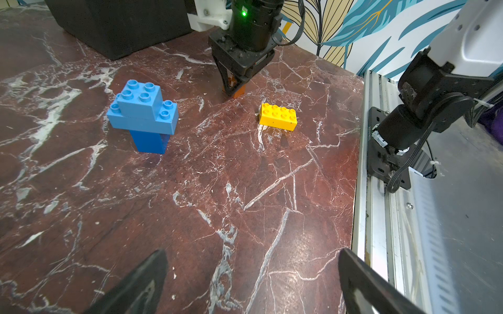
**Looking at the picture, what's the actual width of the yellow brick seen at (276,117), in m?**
My estimate is 0.036 m.

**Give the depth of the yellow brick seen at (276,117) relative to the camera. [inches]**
Somewhere near 11.9 in.

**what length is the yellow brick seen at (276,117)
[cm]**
Roughly 6.5 cm.

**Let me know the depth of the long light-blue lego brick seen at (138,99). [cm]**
It's about 17.7 cm away.

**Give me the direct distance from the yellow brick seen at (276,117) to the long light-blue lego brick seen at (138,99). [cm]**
Roughly 20.1 cm.

